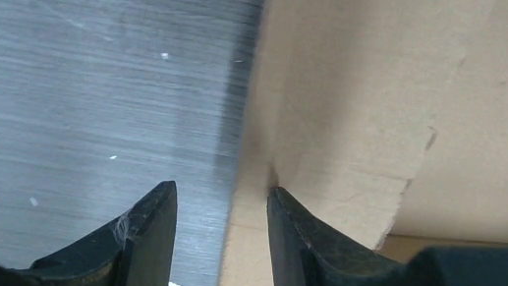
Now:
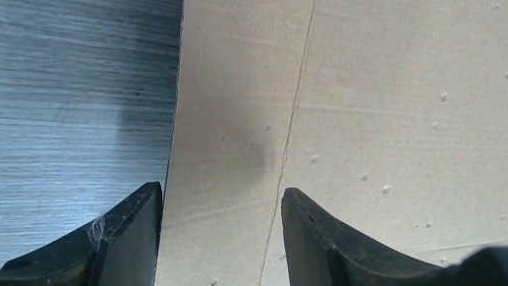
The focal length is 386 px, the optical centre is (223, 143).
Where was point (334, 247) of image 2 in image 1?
on the gripper
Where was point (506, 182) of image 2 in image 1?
out of view
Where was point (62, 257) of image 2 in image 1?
on the gripper
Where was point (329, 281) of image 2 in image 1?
on the gripper
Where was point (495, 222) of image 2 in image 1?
out of view
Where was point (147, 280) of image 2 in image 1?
on the gripper
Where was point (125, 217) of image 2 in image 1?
on the gripper
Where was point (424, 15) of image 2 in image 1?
out of view
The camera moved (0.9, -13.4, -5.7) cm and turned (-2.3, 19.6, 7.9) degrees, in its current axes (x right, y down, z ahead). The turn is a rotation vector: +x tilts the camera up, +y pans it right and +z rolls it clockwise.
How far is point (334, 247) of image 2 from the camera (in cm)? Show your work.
In image 1: it moves with the camera, so can't triangulate
Estimated depth ~ 8.4 cm
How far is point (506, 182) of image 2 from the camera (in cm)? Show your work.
In image 1: out of view, so can't triangulate
Estimated depth ~ 22.3 cm
